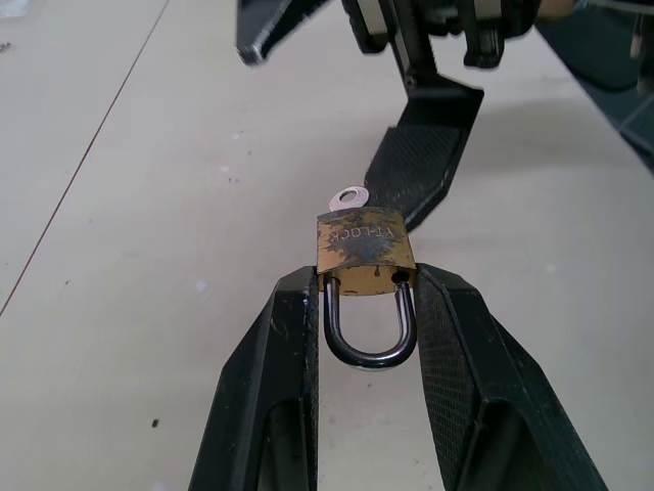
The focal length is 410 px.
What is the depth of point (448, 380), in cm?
7.1
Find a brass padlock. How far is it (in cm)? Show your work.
Location: (364, 248)
Edge pixels: (319, 278), (414, 277)
Span in the image = sqrt((414 - 319)^2 + (278 - 277)^2) = 95 px
True span: about 2.2 cm
Distance = focal length * true span / span in the image = 410 * 2.2 / 95 = 9.5 cm
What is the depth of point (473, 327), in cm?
6.8
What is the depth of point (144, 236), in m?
0.23
